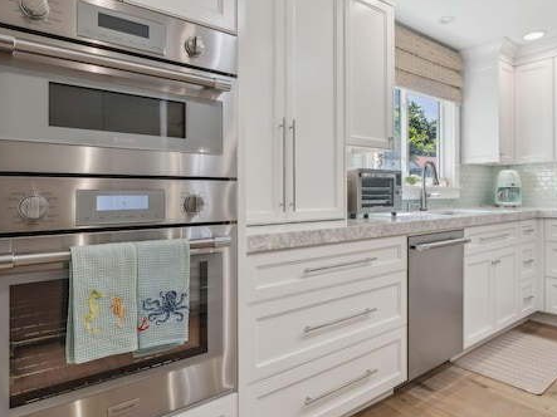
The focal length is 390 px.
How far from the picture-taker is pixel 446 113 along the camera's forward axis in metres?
3.66

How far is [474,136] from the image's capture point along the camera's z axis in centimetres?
359

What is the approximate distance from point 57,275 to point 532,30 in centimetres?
382

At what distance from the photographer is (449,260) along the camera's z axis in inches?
88.5

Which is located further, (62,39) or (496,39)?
(496,39)

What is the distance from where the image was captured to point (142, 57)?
1107mm

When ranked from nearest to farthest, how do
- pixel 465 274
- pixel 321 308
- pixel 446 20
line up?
pixel 321 308 → pixel 465 274 → pixel 446 20

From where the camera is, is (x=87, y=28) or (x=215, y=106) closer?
(x=87, y=28)

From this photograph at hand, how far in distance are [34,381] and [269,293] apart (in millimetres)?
756

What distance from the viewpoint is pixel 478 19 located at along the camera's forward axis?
9.66 ft

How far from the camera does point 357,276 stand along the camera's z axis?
1.78 meters

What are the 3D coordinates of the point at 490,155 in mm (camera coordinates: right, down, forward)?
(1924, -484, 3469)

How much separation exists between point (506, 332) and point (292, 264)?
2427 mm

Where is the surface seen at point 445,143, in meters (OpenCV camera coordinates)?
(1.60, -0.62, 3.67)

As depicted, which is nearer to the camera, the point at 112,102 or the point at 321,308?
the point at 112,102

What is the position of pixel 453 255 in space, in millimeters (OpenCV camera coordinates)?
(1031, 277, 2273)

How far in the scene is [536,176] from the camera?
3806mm

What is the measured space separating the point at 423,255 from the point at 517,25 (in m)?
2.29

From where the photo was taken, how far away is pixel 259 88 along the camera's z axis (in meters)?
1.75

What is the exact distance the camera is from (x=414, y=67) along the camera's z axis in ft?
9.97

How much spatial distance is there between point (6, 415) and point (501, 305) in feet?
9.48

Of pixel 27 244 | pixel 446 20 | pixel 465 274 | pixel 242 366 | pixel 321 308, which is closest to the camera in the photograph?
pixel 27 244

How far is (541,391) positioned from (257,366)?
173cm
